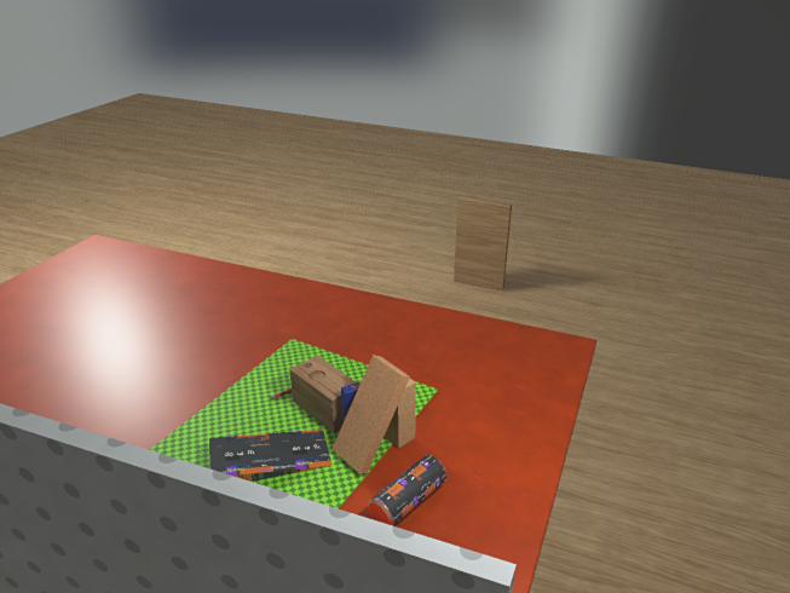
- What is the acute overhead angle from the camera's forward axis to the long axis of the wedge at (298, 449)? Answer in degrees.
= 76
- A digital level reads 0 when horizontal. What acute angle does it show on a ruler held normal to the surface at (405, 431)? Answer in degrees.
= 0
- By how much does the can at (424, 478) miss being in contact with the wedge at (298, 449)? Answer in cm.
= 12.4
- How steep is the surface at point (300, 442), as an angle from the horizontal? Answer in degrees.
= 8
